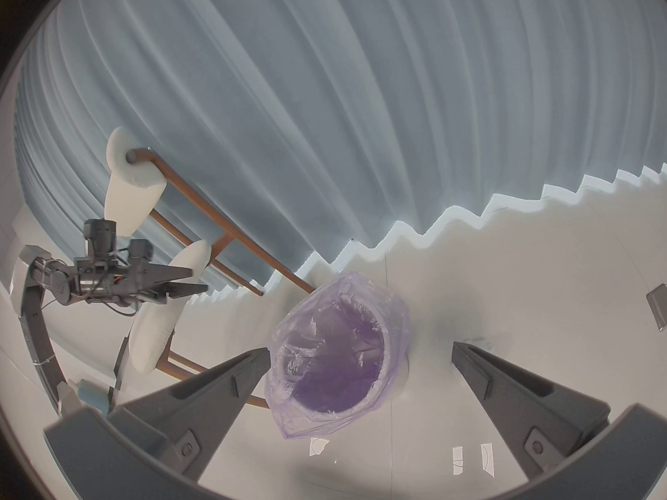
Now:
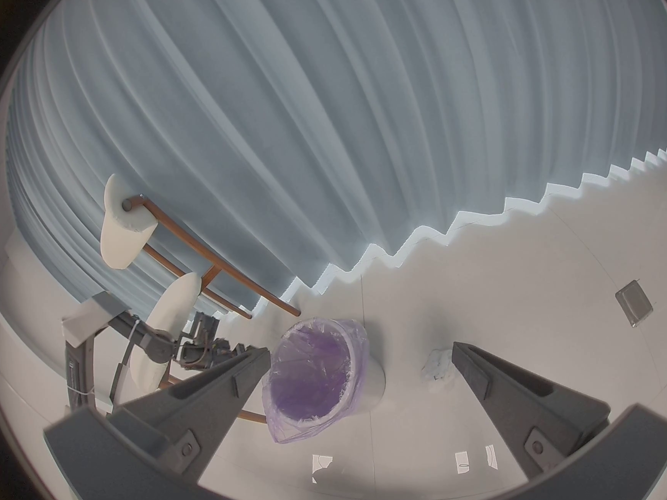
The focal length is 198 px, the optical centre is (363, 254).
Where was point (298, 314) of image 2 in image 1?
[313, 292]
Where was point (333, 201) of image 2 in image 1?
[363, 170]
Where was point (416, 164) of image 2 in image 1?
[459, 134]
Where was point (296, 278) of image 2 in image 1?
[314, 253]
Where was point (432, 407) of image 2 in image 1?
[459, 401]
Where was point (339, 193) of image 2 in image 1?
[370, 160]
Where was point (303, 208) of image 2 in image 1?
[330, 174]
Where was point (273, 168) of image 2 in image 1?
[301, 126]
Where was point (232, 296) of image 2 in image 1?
[244, 269]
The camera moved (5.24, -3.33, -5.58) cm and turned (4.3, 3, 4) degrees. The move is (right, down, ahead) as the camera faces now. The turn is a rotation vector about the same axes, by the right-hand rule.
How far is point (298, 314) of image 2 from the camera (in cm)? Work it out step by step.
Same point in image 1: (313, 292)
Lens distortion: small
Without the rotation = (313, 292) rotated by (-4.3, -3, -4) degrees = (304, 312)
Parallax in x = 304 - 298 = 6 px, too small to triangulate
Depth ≈ 75.6 cm
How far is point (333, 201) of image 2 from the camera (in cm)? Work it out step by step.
Same point in image 1: (363, 170)
Lens distortion: small
Without the rotation = (363, 170) rotated by (-4.3, -3, -4) degrees = (348, 187)
Parallax in x = 348 - 333 = 15 px
Pixels from centre = 348 - 363 = -15 px
Depth = (focal length * move right - pixels from centre * move ahead) / parallax = (198 * 5.24 - (-15) * (-5.58)) / 15 = (1037.52 - 83.7) / 15 = 953.82 / 15 = 63.6 cm
